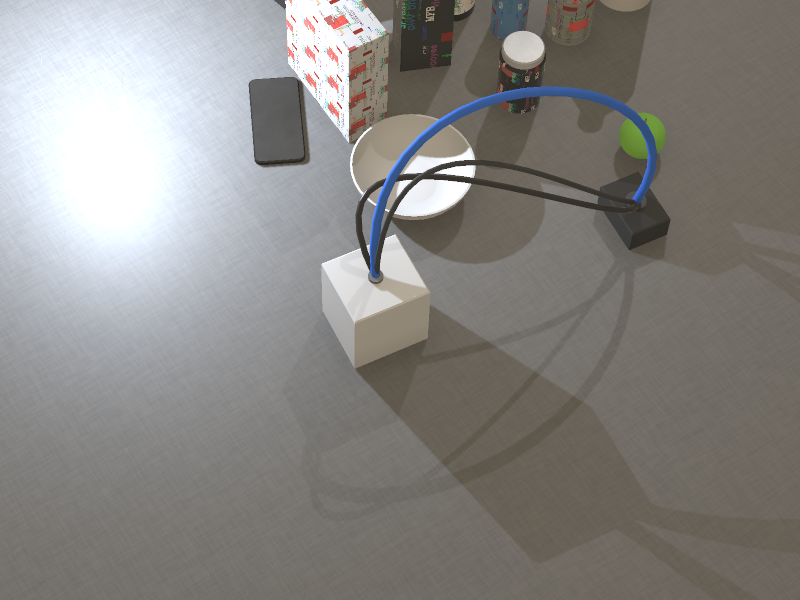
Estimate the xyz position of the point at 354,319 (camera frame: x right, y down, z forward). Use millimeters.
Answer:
(-57, 25, 2487)

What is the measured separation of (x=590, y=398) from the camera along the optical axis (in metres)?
2.57

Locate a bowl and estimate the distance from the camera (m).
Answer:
(388, 148), 2.757 m

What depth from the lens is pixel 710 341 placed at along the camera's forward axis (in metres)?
2.62

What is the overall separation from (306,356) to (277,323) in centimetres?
6.4

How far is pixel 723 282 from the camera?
2667mm

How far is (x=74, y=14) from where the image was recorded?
9.483 feet

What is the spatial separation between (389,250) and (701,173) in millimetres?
501

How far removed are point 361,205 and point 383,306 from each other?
0.13m

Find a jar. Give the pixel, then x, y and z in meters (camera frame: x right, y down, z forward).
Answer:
[521,69], at (0.168, -0.319, 2.726)

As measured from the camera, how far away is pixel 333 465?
8.234ft

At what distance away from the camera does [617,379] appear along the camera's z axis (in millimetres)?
2584

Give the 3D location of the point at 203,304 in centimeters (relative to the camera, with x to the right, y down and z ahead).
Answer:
(-26.2, 0.6, 263.2)

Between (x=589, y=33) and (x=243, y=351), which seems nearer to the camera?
(x=243, y=351)

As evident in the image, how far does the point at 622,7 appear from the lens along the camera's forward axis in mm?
2907

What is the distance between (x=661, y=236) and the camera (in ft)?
8.86

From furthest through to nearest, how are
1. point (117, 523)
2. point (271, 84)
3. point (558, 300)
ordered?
point (271, 84) → point (558, 300) → point (117, 523)

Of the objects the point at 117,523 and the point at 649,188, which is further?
the point at 649,188

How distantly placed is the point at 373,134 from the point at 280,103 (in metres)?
0.15
